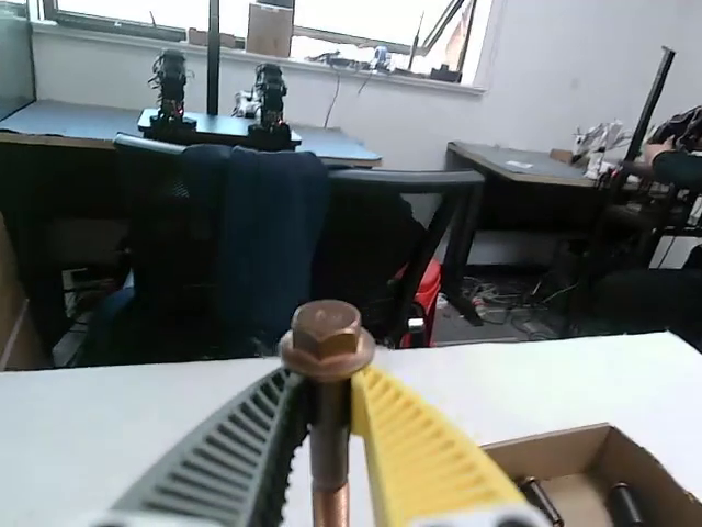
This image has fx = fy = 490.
depth to the spot at pixel (15, 332): 172 cm
more remote of the spot at pixel (683, 288) and the spot at pixel (689, 19): the spot at pixel (689, 19)
sensor-to-spot at pixel (653, 470) distance: 42 cm
the spot at pixel (419, 298) distance from viewpoint: 203 cm
camera range to the spot at pixel (529, 63): 303 cm
